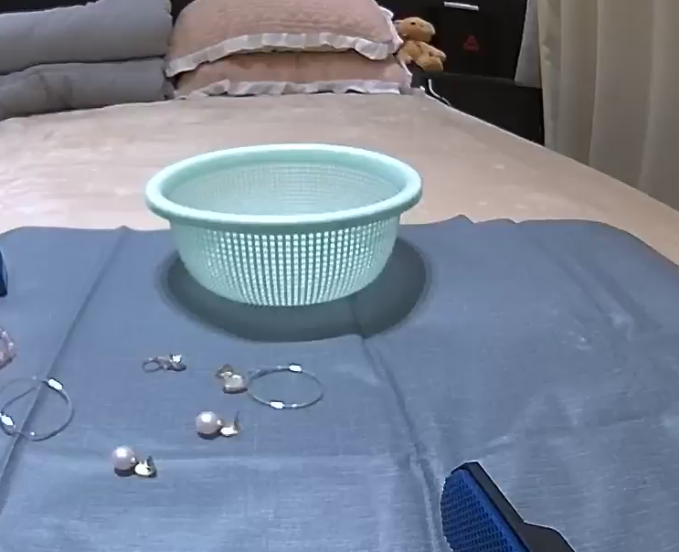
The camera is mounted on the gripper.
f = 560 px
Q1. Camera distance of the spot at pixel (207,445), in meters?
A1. Roughly 0.258 m

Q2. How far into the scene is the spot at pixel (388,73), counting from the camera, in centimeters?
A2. Roughly 147.1 cm

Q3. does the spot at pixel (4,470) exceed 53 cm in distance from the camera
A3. No

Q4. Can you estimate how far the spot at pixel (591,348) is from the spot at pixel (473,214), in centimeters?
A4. Roughly 25.3 cm

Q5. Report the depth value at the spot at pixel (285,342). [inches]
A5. Roughly 13.7 in

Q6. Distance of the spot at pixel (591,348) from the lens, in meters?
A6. Roughly 0.350 m

